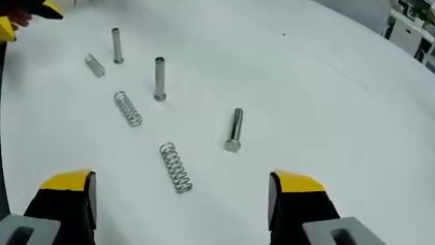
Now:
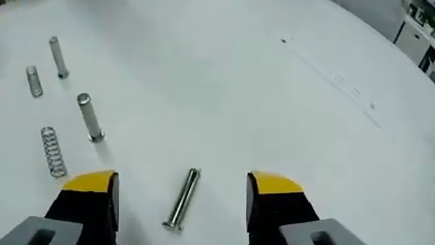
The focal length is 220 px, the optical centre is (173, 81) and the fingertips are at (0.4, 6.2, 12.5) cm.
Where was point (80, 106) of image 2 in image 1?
[155, 66]
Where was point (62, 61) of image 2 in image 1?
[119, 49]
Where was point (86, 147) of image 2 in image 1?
[152, 104]
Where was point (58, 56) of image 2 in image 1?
[117, 44]
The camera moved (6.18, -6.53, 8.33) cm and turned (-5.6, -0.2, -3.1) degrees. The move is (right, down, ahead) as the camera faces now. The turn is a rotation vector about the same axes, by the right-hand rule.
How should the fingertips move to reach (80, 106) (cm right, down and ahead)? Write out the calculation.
Match in image 1: (155, 66)
Lens distortion: too large to triangulate
Depth ≈ 17.0 cm
Right of the camera ≈ -7.8 cm
Down from the camera ≈ 2.1 cm
Offset = (right, down, depth) − fingertips = (-7.8, 2.1, 17.0) − (0.4, 6.2, 12.5) = (-8.2, -4.1, 4.5) cm
Would the fingertips close on that exact spot? no
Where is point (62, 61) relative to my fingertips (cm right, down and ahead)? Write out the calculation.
Match in image 1: (119, 49)
Lens distortion: too large to triangulate
Depth ≈ 25.2 cm
Right of the camera ≈ -14.1 cm
Down from the camera ≈ -2.6 cm
Offset = (right, down, depth) − fingertips = (-14.1, -2.6, 25.2) − (0.4, 6.2, 12.5) = (-14.5, -8.8, 12.7) cm
Would the fingertips close on that exact spot? no
